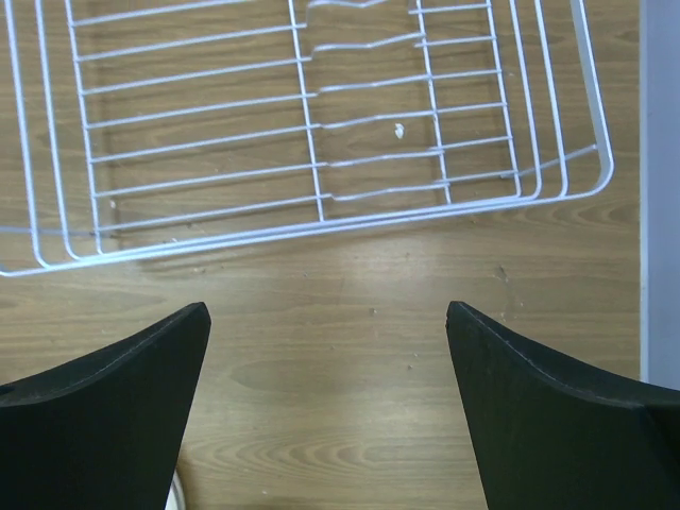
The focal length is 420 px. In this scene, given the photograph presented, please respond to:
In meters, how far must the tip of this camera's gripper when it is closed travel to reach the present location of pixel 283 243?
0.23

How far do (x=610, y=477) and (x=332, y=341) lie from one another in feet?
1.03

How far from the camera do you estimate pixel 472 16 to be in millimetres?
382

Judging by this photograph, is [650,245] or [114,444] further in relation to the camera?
[650,245]

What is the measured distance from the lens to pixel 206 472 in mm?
364

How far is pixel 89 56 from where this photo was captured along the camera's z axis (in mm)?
376

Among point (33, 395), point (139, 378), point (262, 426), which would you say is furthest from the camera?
point (262, 426)

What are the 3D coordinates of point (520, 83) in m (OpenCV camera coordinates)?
(0.163, -0.159, 0.379)

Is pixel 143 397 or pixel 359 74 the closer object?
pixel 143 397

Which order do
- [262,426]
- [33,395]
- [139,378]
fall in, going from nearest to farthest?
1. [33,395]
2. [139,378]
3. [262,426]

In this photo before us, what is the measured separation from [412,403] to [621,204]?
26.2 centimetres

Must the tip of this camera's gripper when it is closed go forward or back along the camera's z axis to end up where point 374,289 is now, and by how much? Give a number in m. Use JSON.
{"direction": "forward", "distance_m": 0.223}

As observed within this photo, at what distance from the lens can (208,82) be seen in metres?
0.38

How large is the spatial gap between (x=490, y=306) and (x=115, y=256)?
337 mm

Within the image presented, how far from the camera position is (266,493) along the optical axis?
14.34 inches

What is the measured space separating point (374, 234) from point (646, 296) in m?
0.26

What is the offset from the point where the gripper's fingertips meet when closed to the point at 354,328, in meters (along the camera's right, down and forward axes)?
(0.016, 0.044, 0.222)

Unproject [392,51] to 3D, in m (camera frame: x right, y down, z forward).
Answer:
(0.046, -0.189, 0.380)

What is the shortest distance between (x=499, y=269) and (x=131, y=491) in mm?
340

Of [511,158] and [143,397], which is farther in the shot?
[511,158]

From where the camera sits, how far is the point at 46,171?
37.3 centimetres

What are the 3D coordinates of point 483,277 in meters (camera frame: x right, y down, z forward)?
(0.126, 0.018, 0.373)

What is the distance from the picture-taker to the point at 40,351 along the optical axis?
0.37m

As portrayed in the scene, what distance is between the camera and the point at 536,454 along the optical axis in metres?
0.08

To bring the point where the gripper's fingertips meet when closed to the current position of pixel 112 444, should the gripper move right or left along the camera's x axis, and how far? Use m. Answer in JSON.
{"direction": "left", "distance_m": 0.043}

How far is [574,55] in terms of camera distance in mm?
382

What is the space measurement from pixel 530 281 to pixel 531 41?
221 mm
